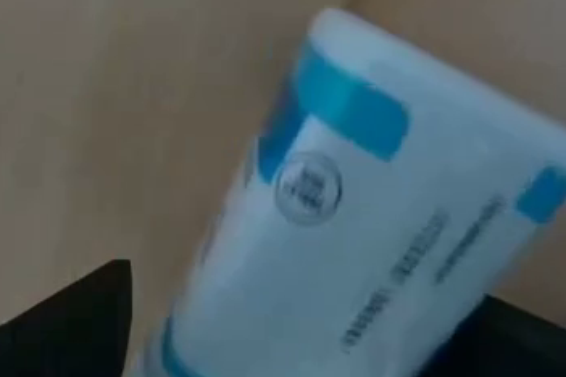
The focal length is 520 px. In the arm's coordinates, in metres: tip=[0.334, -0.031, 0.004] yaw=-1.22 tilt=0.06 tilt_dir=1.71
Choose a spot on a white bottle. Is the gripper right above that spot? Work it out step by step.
White bottle: at (405, 179)
Spot straight below the gripper: (272, 290)
Offset right in the image ≈ 0.015 m
Offset up in the image ≈ 0.035 m
Image right, in the arm's axes = (cos(yaw), sin(yaw)) = (cos(-1.22), sin(-1.22)) = (0.344, -0.939)
Image up, in the arm's axes = (-sin(yaw), cos(yaw)) = (0.939, 0.344)
Move = offset right * image right + offset up * image up = 0.015 * (0.344, -0.939) + 0.035 * (0.939, 0.344) = (0.038, -0.002) m
Goal = tip + move = (0.334, -0.031) + (0.038, -0.002) = (0.372, -0.033) m
Distance to move = sqrt(0.038^2 + (-0.002)^2) = 0.038 m
Lined up (within 0.02 m)? 0.038 >= 0.02, so no
